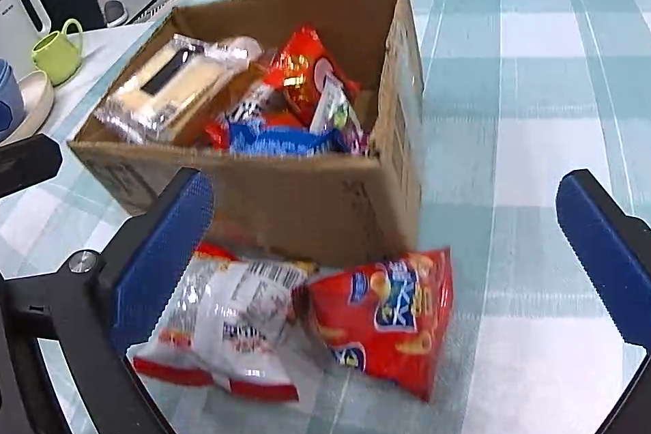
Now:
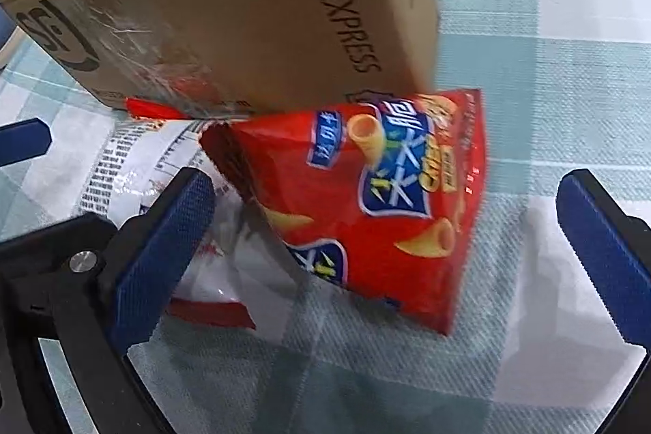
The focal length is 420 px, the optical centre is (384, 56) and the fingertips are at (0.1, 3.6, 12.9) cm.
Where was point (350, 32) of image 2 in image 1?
[368, 222]
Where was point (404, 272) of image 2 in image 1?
[401, 363]
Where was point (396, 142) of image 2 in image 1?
[397, 288]
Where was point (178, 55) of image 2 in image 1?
[238, 218]
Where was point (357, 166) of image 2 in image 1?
[374, 303]
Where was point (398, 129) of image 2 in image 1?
[398, 281]
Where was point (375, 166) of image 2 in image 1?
[384, 302]
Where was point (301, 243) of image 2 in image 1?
[339, 346]
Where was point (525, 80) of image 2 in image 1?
[482, 238]
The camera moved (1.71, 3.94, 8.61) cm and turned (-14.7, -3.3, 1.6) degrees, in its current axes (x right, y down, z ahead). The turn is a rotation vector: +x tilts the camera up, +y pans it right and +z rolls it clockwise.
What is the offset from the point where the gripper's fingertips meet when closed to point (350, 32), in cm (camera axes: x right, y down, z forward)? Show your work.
Match in image 1: (368, 222)
Lens distortion: too large to triangulate
Depth ≈ 13.7 cm
Right of the camera = (x - centre x) * depth / focal length = (350 - 384) * 13.7 / 420 = -1.1 cm
Down from the camera = (y - centre y) * depth / focal length = (32 - 56) * 13.7 / 420 = -0.8 cm
Offset = (right, down, depth) - fingertips = (-1.1, -0.8, 13.7) - (0.1, 3.6, 12.9) = (-1.2, -4.4, 0.8) cm
Between the fingers? no
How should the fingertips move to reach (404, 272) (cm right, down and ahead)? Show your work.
Match in image 1: (401, 363)
Lens distortion: too large to triangulate
Depth ≈ 11.7 cm
Right of the camera ≈ 0.6 cm
Down from the camera ≈ 6.7 cm
Offset = (right, down, depth) - fingertips = (0.6, 6.7, 11.7) - (0.1, 3.6, 12.9) = (0.5, 3.1, -1.2) cm
Between the fingers? no
